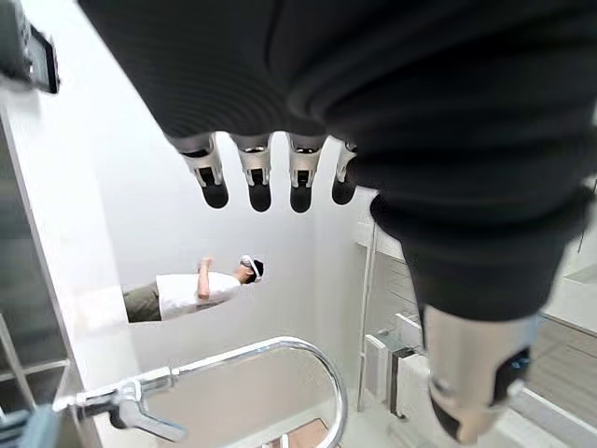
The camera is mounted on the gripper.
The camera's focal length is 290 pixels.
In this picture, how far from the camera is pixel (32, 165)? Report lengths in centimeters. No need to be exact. 43 centimeters
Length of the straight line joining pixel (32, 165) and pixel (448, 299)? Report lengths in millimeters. 572 millimeters
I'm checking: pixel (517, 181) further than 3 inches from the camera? no
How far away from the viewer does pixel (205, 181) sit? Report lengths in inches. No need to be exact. 6 inches
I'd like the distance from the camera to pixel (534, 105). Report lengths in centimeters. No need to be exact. 4 centimeters
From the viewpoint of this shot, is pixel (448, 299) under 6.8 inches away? yes
